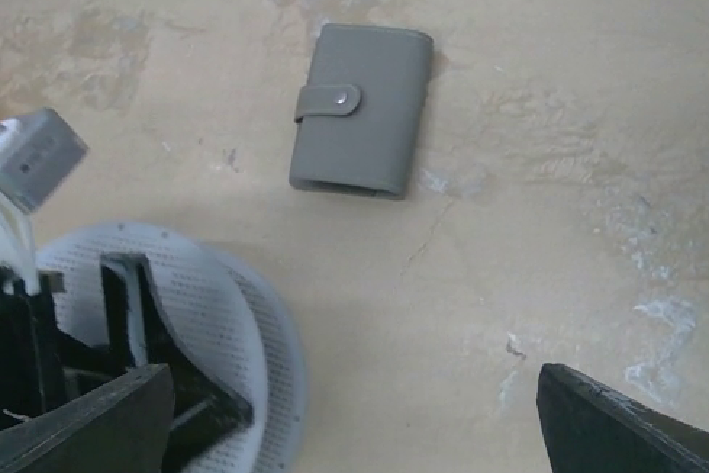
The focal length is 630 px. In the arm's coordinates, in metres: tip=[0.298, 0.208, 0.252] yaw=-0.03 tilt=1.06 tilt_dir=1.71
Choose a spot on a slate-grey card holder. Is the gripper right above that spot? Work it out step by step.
Slate-grey card holder: at (363, 92)
Where the gripper would land: (469, 405)
Offset right in the image ~ -0.055 m
Offset up in the image ~ 0.189 m
Image right, in the arm's axes = (cos(yaw), sin(yaw)) = (cos(-0.03), sin(-0.03)) = (1.000, -0.030)
Image up, in the arm's axes = (-sin(yaw), cos(yaw)) = (0.030, 1.000)
Move = offset right * image right + offset up * image up = -0.055 * (1.000, -0.030) + 0.189 * (0.030, 1.000) = (-0.049, 0.191) m
New position = tip + move = (0.298, 0.208) + (-0.049, 0.191) = (0.249, 0.399) m
Length of the move = sqrt((-0.049)**2 + 0.191**2) = 0.197 m
Lined up (within 0.02 m)? 0.197 >= 0.02, so no
